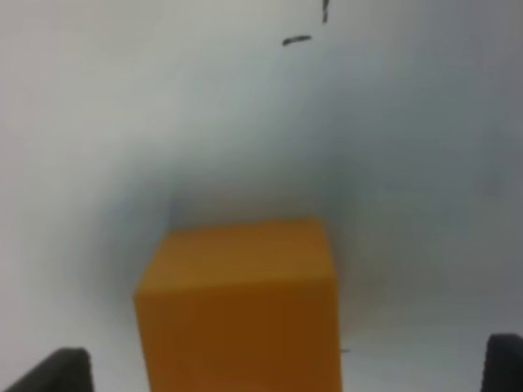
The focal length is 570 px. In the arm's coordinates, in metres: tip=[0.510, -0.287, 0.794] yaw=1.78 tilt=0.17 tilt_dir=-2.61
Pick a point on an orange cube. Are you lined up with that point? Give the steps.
Orange cube: pixel (244, 327)
Spot straight below the gripper: (275, 366)
Gap right in the picture: about -0.006 m
Gap up in the picture: about 0.009 m
Picture right, in the arm's axes = (cos(yaw), sin(yaw)) = (cos(1.78), sin(1.78)) = (-0.208, 0.978)
Picture up, in the arm's axes = (-sin(yaw), cos(yaw)) = (-0.978, -0.208)
Move = gap right * picture right + gap up * picture up = -0.006 * (-0.208, 0.978) + 0.009 * (-0.978, -0.208) = (-0.008, -0.008) m
Goal = tip + move = (0.510, -0.287) + (-0.008, -0.008) = (0.502, -0.295) m
Distance to move = sqrt((-0.008)^2 + (-0.008)^2) = 0.011 m
Lined up (within 0.02 m)? 0.011 < 0.02, so yes
